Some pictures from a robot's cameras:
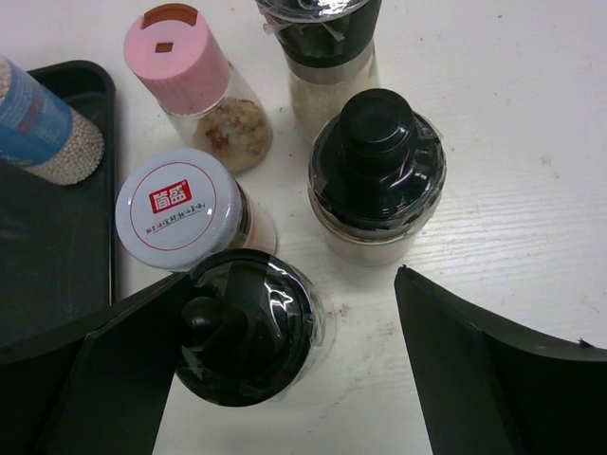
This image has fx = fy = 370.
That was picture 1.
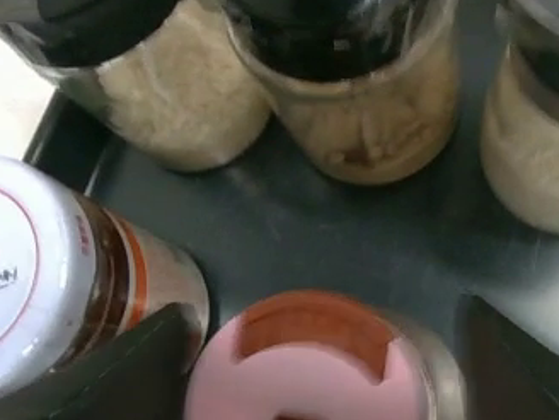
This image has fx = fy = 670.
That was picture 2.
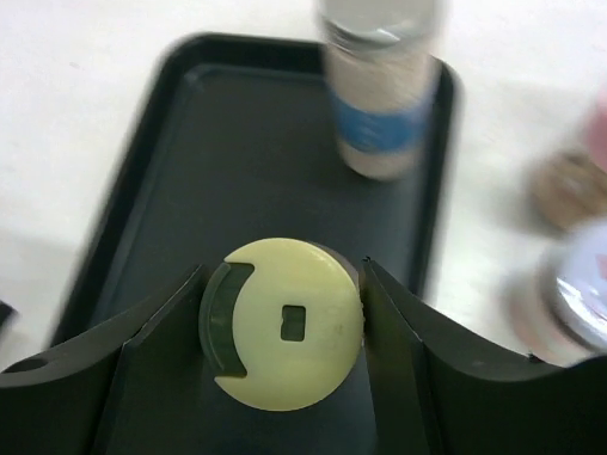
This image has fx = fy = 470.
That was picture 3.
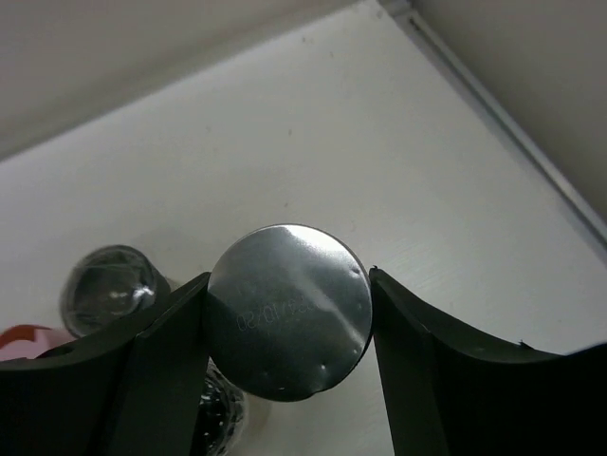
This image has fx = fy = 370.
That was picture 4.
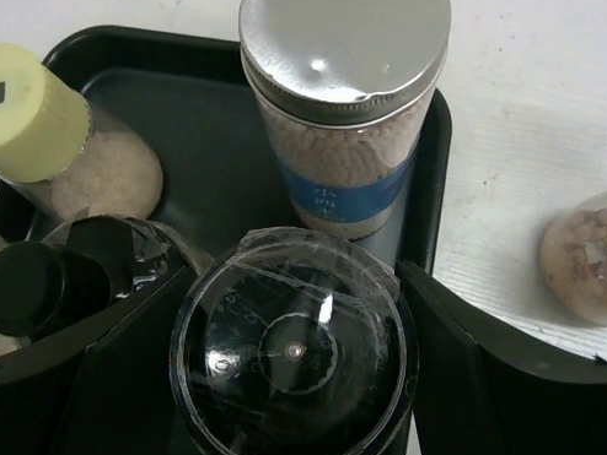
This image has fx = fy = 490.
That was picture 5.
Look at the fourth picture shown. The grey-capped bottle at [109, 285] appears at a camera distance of 23.1 cm.
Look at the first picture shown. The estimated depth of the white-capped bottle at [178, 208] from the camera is 17.8 cm.
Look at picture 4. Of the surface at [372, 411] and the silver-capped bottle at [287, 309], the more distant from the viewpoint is the surface at [372, 411].
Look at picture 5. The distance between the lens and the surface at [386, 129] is 13.8 cm.
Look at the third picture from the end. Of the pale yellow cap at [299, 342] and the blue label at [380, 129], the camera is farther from the blue label.
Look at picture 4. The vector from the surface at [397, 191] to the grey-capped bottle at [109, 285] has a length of 27.2 cm.
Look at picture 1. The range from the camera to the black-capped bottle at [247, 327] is 13.6 cm.
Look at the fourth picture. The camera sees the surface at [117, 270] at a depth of 23.4 cm.
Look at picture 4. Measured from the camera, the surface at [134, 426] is 7.8 cm away.
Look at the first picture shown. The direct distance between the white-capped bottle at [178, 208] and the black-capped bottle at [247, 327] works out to 7.3 cm.
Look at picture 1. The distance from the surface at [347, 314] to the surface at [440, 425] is 14.6 cm.
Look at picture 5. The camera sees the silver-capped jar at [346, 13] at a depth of 12.7 cm.
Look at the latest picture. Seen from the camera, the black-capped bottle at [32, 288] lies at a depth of 12.5 cm.
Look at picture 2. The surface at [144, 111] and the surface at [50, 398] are 13.7 cm apart.
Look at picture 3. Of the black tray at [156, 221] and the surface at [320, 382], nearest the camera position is the surface at [320, 382].
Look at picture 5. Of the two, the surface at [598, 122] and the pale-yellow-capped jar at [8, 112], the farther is the surface at [598, 122].
